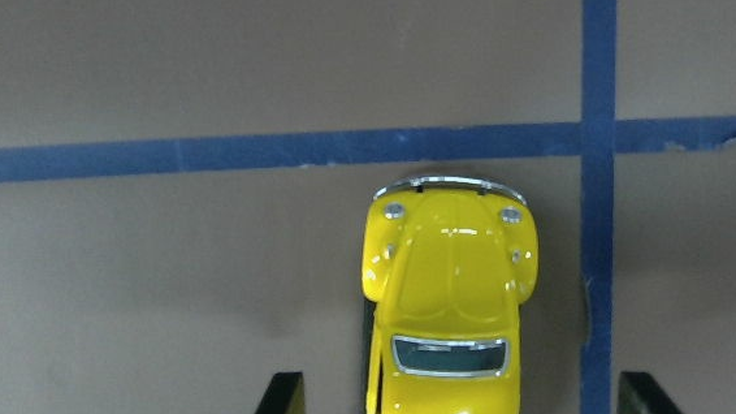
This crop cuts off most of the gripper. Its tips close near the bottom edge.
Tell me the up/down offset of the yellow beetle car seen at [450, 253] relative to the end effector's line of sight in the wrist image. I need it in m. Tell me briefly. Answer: Roughly 0.039m up.
